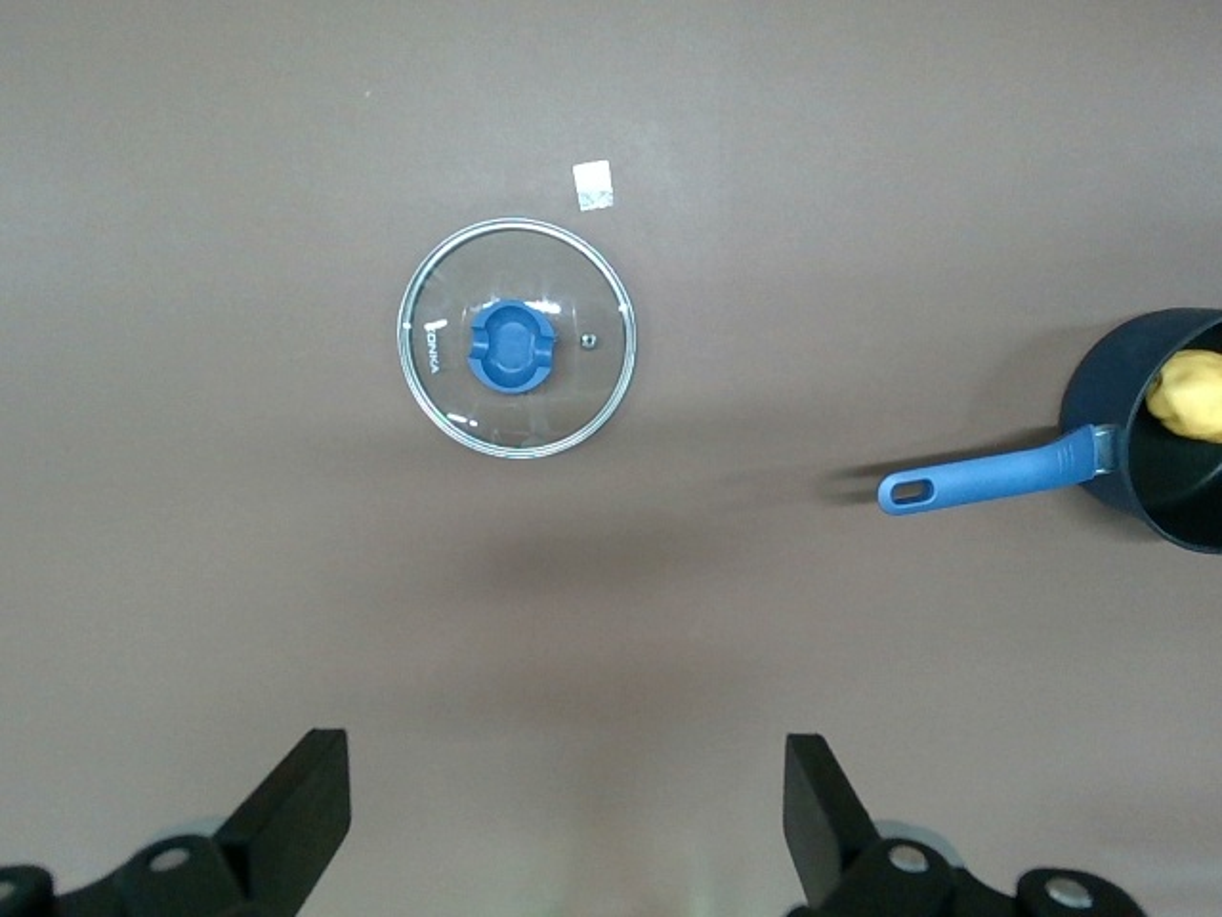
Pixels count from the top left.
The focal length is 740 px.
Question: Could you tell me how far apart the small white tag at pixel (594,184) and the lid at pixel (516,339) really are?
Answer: Approx. 12.2 cm

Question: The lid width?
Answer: Approx. 16.8 cm

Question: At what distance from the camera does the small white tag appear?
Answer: Approx. 51.1 cm

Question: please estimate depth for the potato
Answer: Approx. 51.3 cm

